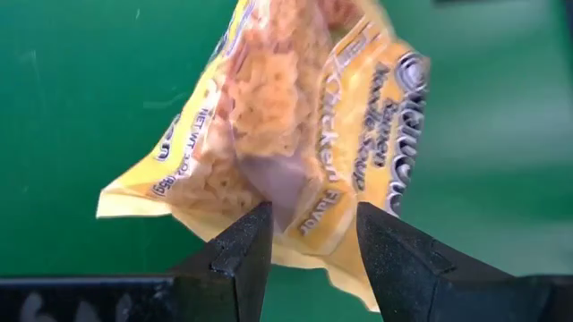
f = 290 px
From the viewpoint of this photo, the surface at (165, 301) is 3.6 cm away.
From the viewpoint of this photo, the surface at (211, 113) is 9.9 cm away.
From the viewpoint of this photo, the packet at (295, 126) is 10.2 cm away.
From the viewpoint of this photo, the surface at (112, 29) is 12.0 cm away.
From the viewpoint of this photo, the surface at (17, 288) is 3.6 cm away.
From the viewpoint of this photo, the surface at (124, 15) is 12.3 cm away.
